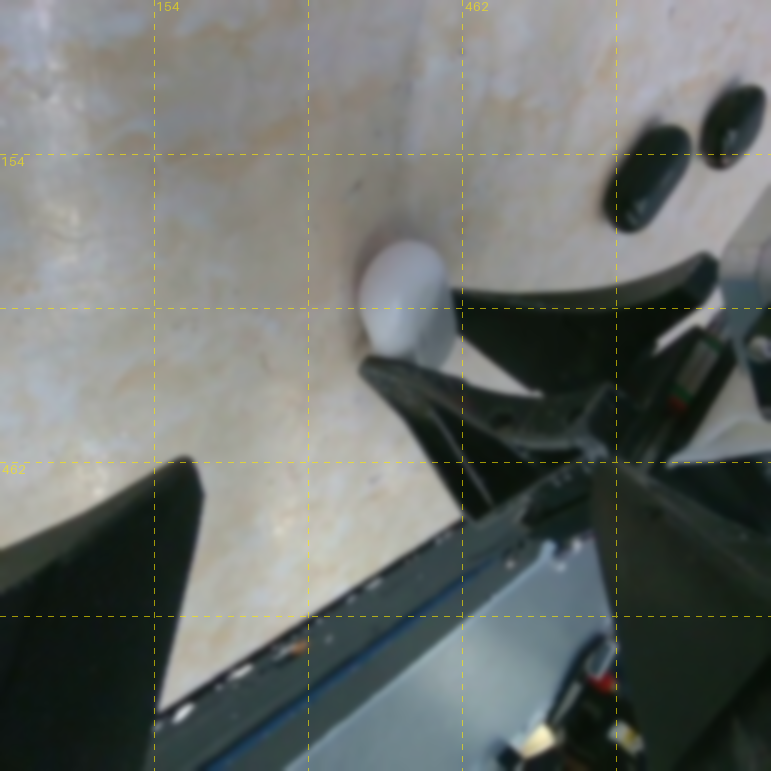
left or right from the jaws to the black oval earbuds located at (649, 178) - Right.
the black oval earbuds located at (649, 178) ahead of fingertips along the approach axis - 25.1 cm.
